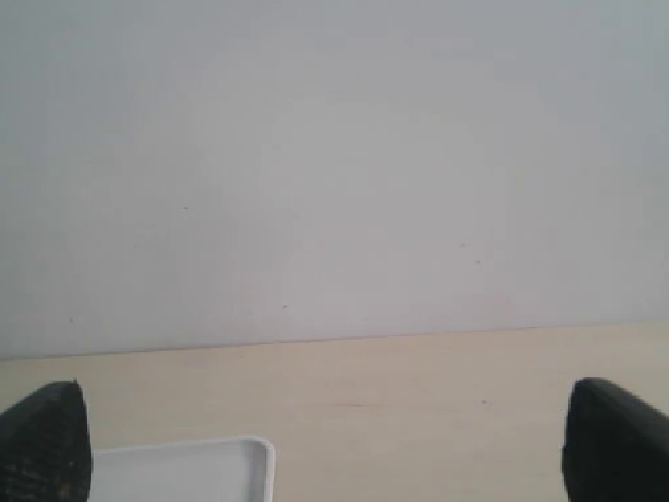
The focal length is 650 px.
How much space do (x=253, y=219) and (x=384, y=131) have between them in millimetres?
165

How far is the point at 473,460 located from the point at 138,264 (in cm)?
41.0

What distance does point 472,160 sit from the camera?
0.652 meters

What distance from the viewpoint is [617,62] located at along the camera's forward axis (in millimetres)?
611

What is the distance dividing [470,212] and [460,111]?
10.4 centimetres

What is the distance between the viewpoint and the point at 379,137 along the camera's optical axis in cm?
64.8

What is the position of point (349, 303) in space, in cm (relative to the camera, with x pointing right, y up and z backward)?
(1.6, -5.8, -71.8)

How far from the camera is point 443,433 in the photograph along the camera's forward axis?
0.544 m

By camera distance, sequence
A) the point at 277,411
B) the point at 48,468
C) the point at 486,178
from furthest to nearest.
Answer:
1. the point at 486,178
2. the point at 277,411
3. the point at 48,468

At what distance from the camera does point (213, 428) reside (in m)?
0.581

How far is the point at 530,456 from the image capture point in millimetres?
507

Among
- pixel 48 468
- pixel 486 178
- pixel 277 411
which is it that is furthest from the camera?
pixel 486 178

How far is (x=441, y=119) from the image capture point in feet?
2.094

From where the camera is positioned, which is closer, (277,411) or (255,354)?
(277,411)

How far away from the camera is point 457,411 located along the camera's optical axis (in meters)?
0.575

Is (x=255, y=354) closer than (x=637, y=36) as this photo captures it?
No

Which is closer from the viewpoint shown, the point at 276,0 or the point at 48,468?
the point at 48,468

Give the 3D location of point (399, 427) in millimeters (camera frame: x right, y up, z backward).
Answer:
(55, -150, -558)

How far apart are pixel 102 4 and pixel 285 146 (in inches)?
8.46

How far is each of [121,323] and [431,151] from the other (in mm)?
396

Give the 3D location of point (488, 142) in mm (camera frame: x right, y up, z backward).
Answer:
(151, 107, -645)

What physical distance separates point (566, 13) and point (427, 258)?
26.7 centimetres

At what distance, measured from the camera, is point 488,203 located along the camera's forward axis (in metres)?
0.667
